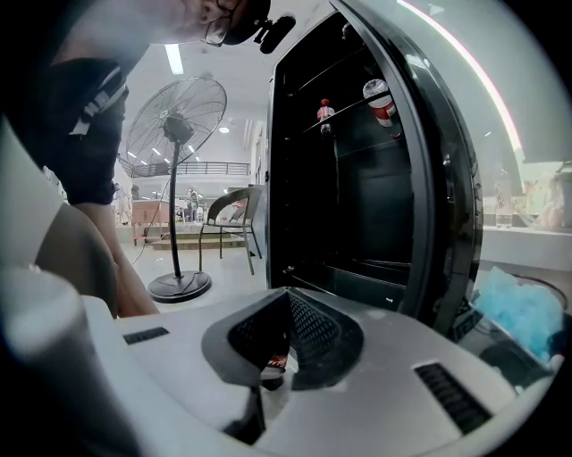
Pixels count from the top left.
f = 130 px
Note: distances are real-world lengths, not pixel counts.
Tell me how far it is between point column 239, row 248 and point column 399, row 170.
As the crow flies, point column 239, row 248 to point column 399, row 170 is 6.5 ft.
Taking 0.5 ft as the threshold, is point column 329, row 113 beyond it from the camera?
yes
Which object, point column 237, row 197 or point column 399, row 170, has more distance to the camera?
Of the pair point column 237, row 197 and point column 399, row 170, the one farther out is point column 237, row 197.
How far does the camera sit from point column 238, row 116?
The distance between the lens and point column 238, row 116 is 7.9 ft.
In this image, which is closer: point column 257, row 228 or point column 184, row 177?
The nearer to the camera, of point column 257, row 228 and point column 184, row 177, is point column 257, row 228.
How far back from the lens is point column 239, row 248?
Relative to the camera, point column 239, row 248 sits at a depth of 6.3 ft.
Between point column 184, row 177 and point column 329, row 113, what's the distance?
The Euclidean distance from point column 184, row 177 to point column 329, row 113 measures 17.1 ft.
